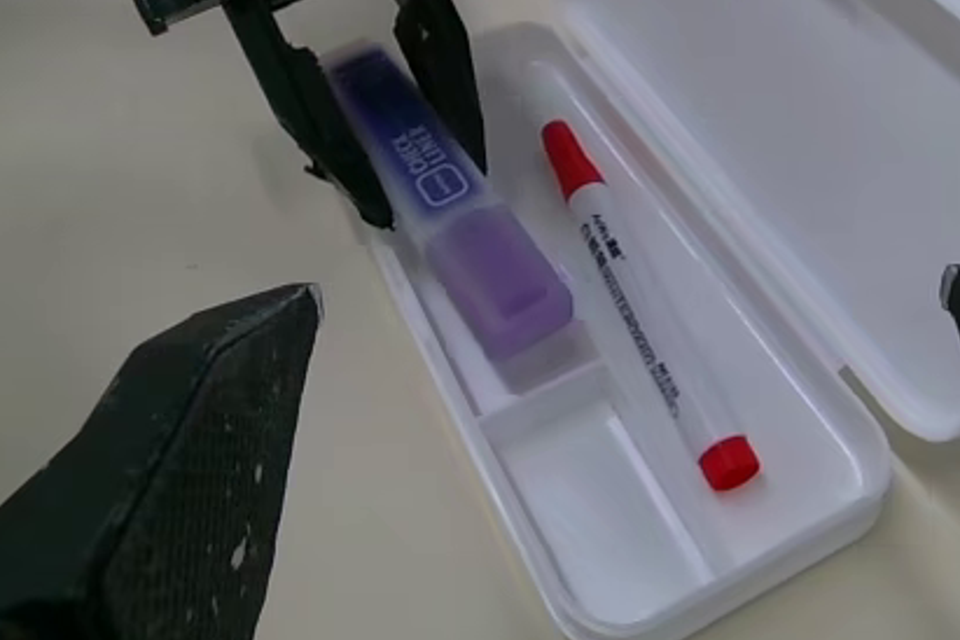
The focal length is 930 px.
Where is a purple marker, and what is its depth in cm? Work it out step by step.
Position in the image: (482, 255)
Edges: (397, 228), (478, 171)
Apparent span = sqrt((478 - 397)**2 + (228 - 171)**2) = 99 px
Actual span ~ 2.7 cm
Distance from the camera = focal length * actual span / apparent span = 930 * 2.7 / 99 = 25.4 cm
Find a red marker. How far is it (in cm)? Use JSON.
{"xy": [711, 430], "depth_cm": 22.6}
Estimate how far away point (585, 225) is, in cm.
27.0
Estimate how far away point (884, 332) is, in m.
0.230
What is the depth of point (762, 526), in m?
0.220
